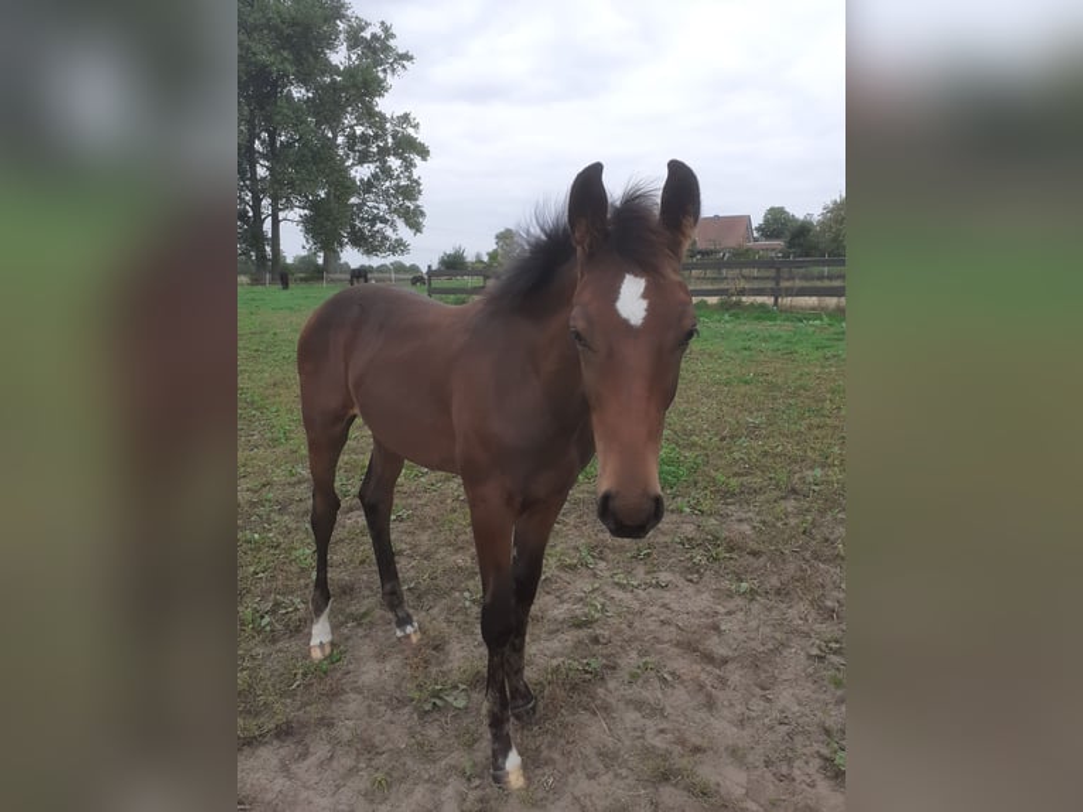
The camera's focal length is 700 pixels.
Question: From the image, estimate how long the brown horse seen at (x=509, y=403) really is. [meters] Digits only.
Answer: 1.40

